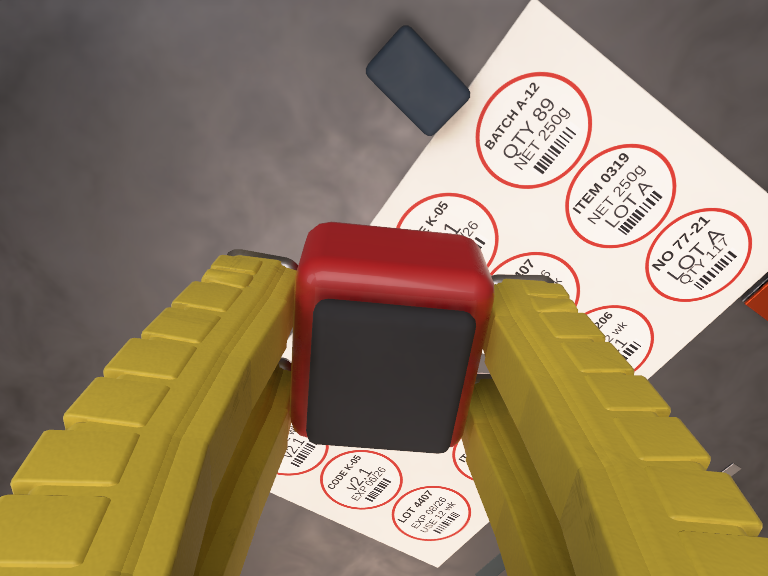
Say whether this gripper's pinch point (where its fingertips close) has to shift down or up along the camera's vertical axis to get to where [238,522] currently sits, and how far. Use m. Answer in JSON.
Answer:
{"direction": "down", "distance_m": 0.028}

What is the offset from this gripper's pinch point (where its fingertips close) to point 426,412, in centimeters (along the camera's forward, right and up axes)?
(-2.0, 1.0, -1.2)

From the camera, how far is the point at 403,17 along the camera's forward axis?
413 millimetres

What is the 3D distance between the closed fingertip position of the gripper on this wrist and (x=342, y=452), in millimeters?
492

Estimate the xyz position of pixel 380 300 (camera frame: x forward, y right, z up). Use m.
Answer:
(0.120, -0.001, -0.003)

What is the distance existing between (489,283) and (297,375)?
0.158 ft

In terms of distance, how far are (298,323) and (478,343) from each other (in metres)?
0.040

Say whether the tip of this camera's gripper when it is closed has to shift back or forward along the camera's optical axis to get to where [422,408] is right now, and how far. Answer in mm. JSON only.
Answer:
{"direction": "back", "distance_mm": 20}

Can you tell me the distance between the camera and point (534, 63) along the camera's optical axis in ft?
1.396

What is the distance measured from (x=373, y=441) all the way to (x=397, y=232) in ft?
0.161

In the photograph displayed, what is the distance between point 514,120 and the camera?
1.461 ft

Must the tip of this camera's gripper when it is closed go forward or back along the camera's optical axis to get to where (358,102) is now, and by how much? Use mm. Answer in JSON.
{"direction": "forward", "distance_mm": 295}

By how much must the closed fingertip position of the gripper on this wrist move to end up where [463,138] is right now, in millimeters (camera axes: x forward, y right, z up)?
(306, 63, 134)

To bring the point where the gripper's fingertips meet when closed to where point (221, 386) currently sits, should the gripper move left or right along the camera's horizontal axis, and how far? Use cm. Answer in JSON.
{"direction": "left", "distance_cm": 2.7}

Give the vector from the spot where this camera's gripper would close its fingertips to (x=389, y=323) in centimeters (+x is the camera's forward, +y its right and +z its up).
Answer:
(-3.1, 0.1, 0.9)

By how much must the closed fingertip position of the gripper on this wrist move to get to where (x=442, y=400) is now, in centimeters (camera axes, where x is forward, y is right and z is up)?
(-2.1, 1.3, -0.9)

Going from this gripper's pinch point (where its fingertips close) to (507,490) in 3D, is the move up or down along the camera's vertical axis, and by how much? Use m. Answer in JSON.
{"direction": "down", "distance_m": 0.027}

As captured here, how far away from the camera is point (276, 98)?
1.441 ft

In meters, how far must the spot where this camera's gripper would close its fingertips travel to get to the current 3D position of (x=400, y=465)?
0.505

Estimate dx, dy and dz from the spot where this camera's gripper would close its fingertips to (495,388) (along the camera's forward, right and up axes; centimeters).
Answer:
(0.2, 2.9, -1.0)
